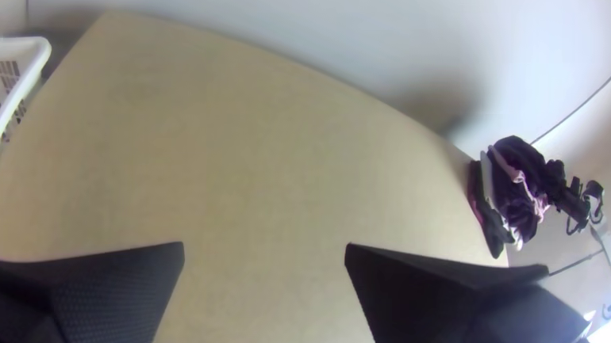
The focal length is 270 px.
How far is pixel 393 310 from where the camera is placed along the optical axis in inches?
2.90

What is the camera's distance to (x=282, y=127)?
434mm

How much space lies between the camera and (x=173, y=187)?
0.976 ft

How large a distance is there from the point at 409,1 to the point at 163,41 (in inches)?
21.09

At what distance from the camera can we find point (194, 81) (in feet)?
1.285

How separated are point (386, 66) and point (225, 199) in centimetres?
58.2

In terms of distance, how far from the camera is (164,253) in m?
0.082

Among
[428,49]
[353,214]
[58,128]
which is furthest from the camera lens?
[428,49]

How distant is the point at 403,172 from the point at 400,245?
0.168m

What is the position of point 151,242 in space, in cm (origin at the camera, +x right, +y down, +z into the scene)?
(-16.5, 7.7, 25.5)

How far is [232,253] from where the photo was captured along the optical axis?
298mm

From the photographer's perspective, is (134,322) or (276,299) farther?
(276,299)

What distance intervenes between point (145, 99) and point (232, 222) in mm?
216

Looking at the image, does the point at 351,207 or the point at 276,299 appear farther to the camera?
the point at 351,207

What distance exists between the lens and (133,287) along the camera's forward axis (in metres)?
0.060

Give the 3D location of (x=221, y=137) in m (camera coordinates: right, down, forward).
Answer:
(-0.116, -0.048, 0.367)

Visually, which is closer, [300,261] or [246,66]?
[300,261]

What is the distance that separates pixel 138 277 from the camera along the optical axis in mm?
63

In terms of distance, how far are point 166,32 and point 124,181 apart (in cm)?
31.8

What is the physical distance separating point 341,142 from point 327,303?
0.907ft

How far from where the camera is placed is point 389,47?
2.083 ft

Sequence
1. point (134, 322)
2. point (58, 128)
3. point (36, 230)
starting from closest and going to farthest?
point (134, 322), point (36, 230), point (58, 128)

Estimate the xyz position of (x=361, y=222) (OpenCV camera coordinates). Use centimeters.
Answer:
(9.0, 8.0, 42.3)
